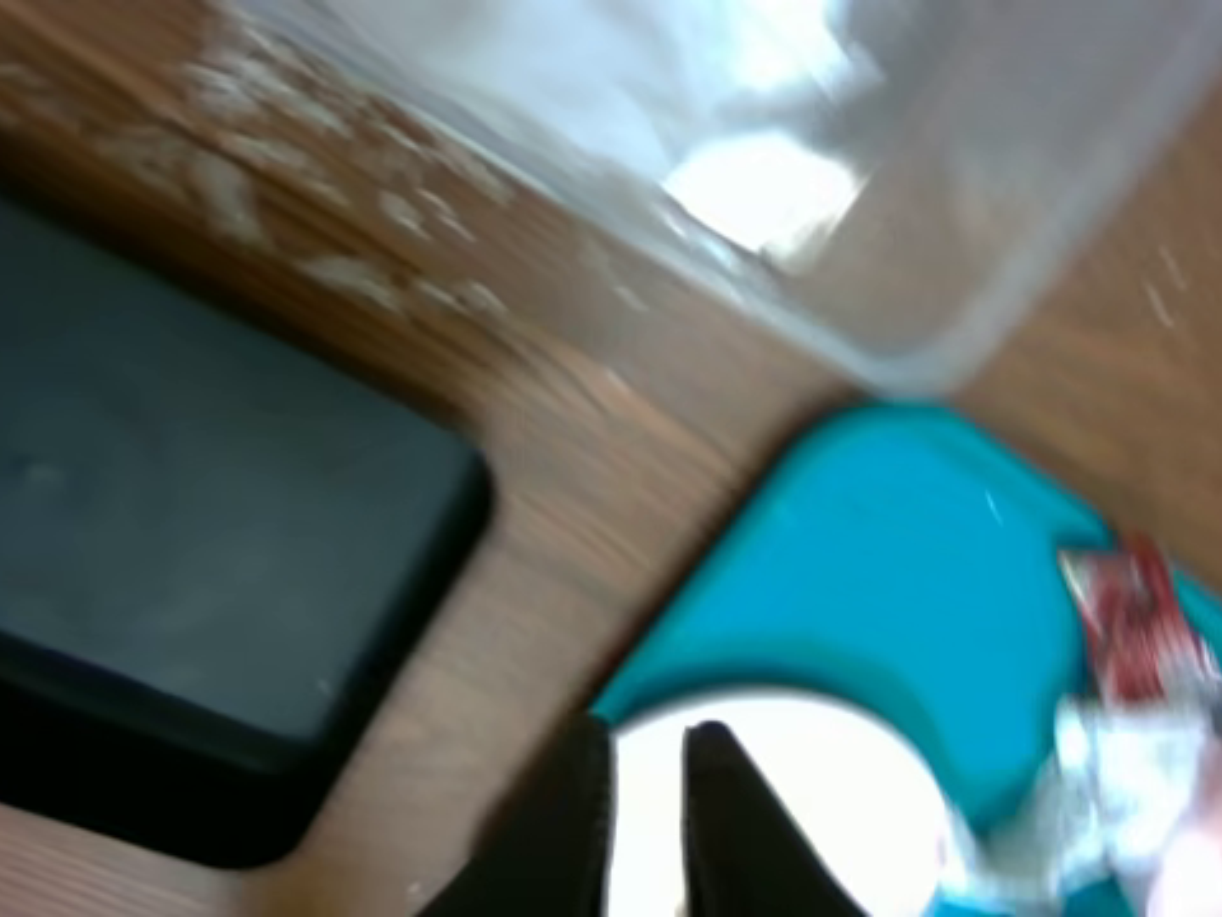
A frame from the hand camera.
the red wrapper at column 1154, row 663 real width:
3.7 cm
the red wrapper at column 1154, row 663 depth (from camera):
33.3 cm
